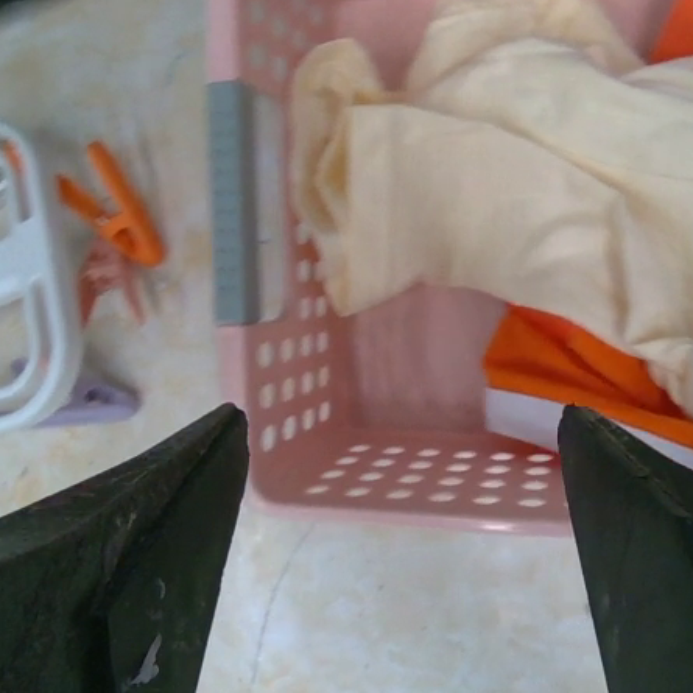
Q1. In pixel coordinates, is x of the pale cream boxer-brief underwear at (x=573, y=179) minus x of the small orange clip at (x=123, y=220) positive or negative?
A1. positive

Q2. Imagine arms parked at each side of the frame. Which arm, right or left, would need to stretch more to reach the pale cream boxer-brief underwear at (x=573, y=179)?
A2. left

